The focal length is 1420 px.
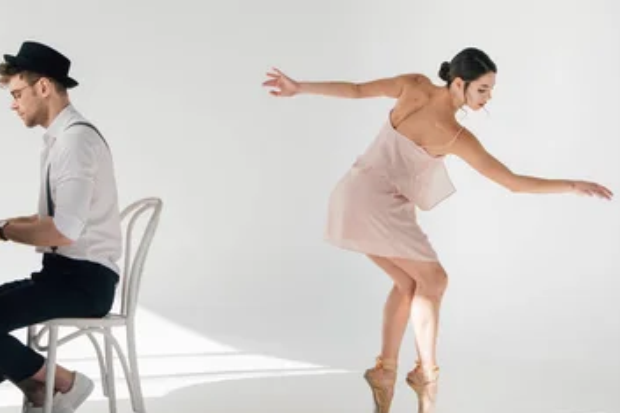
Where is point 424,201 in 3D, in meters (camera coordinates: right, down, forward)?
(0.35, -0.02, 4.42)

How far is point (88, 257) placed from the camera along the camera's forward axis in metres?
3.84

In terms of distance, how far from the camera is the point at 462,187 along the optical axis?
7.10m

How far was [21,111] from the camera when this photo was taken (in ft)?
12.9

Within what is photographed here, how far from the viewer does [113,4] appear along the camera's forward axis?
729 centimetres

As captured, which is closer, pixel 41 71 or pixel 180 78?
pixel 41 71

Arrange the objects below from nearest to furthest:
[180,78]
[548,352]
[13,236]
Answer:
[13,236]
[548,352]
[180,78]

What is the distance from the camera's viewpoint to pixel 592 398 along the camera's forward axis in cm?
515

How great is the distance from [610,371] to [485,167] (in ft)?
6.02

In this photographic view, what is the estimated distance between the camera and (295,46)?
771 centimetres

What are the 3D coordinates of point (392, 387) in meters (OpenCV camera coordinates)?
(0.26, 0.56, 4.48)

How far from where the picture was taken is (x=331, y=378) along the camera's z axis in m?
5.59

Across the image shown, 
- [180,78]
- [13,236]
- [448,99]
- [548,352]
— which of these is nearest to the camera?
[13,236]

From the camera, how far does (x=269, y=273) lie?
24.8 feet

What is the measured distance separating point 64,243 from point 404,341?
136 inches

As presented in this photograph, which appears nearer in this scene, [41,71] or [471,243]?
[41,71]

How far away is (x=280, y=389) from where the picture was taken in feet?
17.4

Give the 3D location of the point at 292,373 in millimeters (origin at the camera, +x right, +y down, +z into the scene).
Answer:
(-71, 670, 5748)

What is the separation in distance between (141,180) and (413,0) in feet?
5.51

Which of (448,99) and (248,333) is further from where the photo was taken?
(248,333)

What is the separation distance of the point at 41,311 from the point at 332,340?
10.4ft

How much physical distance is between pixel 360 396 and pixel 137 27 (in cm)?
293

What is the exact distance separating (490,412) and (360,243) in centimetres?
88
